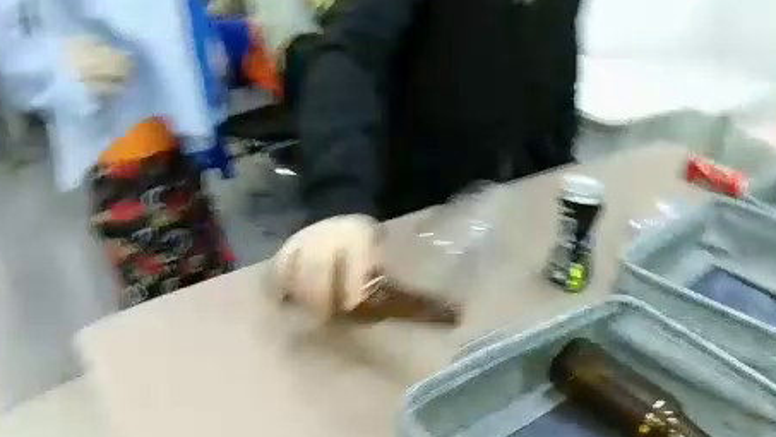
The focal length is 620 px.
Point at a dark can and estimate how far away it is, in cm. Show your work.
Location: (567, 268)
Edge pixels: (564, 288), (586, 177)
Apparent span = √((586 − 564)² + (288 − 177)²) = 113 px
Actual span ≈ 13.3 cm
Distance = focal length × actual span / apparent span = 620 × 13.3 / 113 = 73.0 cm
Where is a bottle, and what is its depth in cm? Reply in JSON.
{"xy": [588, 374], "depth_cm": 54.5}
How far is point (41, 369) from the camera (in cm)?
158.6
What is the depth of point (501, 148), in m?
0.975
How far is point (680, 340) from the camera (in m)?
0.557
